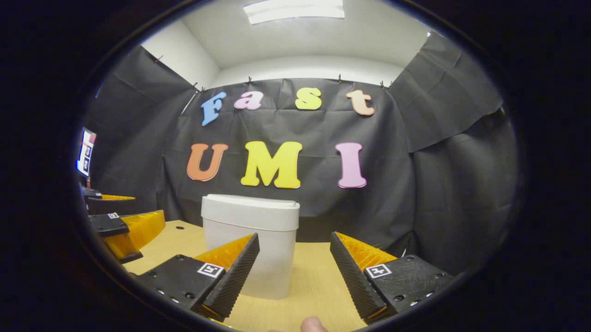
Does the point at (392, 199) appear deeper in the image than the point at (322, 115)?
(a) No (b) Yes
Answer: a
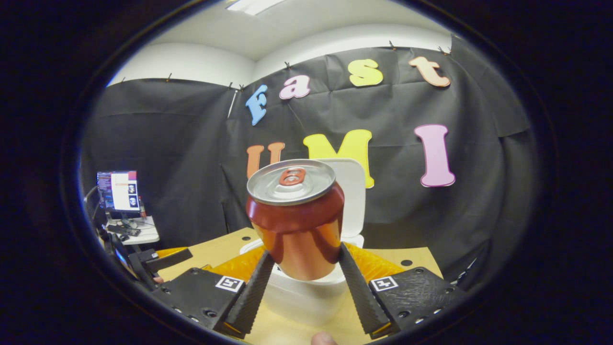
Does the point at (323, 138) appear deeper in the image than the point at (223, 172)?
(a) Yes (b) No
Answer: b
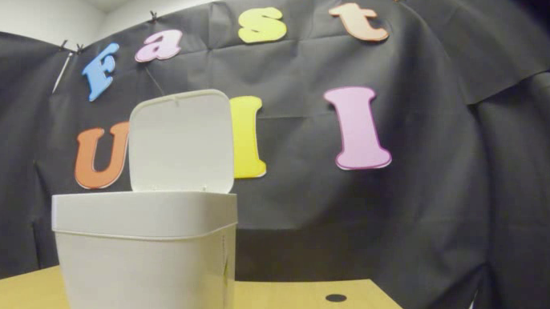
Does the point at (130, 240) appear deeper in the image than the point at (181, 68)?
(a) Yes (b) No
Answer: b
